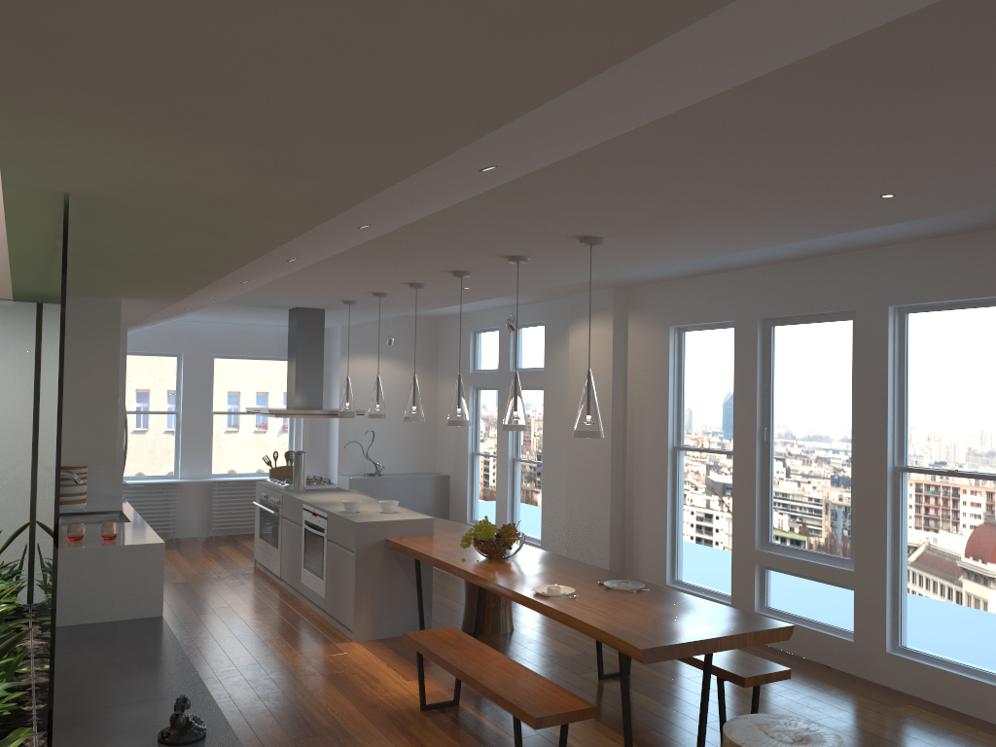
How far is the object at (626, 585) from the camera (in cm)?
469.3
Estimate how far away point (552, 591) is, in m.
4.52
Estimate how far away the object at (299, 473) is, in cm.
778.5
